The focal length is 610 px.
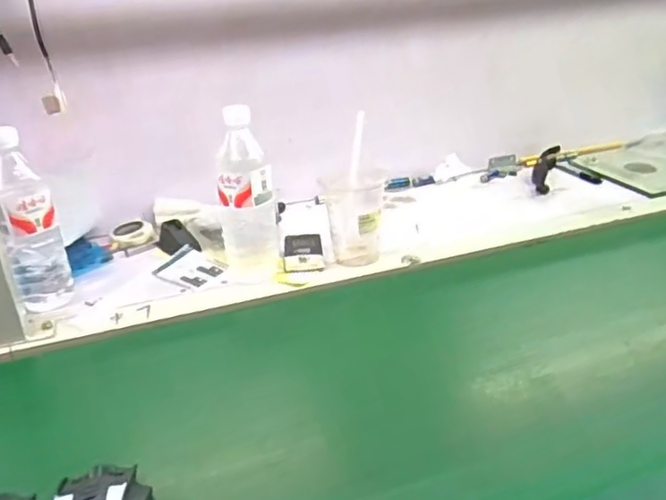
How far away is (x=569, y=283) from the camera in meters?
0.789

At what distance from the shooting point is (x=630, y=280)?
761 millimetres

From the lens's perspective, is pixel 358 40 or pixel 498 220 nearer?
pixel 498 220

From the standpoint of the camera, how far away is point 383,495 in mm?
959

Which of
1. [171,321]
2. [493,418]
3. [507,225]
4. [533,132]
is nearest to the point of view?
[171,321]

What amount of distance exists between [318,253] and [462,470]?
1.321 ft

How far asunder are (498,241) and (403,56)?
43.3 centimetres

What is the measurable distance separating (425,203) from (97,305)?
53.8 centimetres

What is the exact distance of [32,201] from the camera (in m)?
0.704

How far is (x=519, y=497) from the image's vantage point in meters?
0.856

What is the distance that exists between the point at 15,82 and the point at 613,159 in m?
1.018

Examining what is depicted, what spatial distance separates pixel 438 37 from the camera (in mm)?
1172

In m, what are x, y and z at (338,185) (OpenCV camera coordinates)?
(0.008, -0.087, 0.825)

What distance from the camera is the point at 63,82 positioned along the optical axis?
832mm

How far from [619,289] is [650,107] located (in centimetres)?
65.5

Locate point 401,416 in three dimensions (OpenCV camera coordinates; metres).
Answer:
(0.107, 0.258, 0.949)

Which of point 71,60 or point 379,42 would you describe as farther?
point 379,42

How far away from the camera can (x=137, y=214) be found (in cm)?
94.8

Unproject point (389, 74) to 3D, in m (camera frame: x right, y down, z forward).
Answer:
(0.107, -0.330, 1.150)

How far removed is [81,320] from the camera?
2.395 ft

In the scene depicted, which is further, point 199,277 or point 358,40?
point 358,40

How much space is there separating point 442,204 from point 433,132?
25.2 centimetres

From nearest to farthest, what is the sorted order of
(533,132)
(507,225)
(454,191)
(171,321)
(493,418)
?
(171,321) < (493,418) < (507,225) < (454,191) < (533,132)
